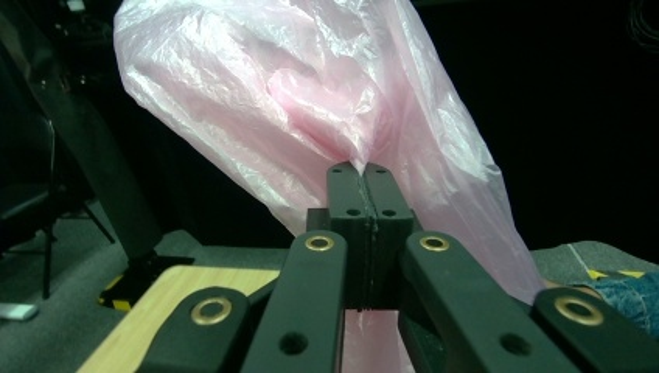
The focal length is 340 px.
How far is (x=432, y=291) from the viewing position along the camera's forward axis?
63 millimetres

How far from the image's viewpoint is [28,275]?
169.5cm

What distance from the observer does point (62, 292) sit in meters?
1.562

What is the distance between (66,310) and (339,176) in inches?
73.25

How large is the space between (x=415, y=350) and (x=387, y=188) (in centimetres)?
4.3

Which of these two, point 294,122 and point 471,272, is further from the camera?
point 294,122

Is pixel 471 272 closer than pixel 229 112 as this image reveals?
Yes

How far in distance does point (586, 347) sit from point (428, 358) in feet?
0.092

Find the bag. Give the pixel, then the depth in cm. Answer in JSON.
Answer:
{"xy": [311, 101], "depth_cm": 12.9}

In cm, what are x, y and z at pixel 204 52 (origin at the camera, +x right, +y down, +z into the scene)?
(-5.1, -5.5, 13.8)

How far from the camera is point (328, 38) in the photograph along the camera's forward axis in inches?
5.70

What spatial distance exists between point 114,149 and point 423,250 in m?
1.499

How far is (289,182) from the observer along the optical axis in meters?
0.138

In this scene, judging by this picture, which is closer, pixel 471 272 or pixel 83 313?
pixel 471 272

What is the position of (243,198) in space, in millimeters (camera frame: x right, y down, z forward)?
(-361, 47, 1412)

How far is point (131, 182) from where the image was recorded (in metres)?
1.373

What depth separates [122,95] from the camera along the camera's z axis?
126.0 cm

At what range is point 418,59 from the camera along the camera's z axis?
0.139 m
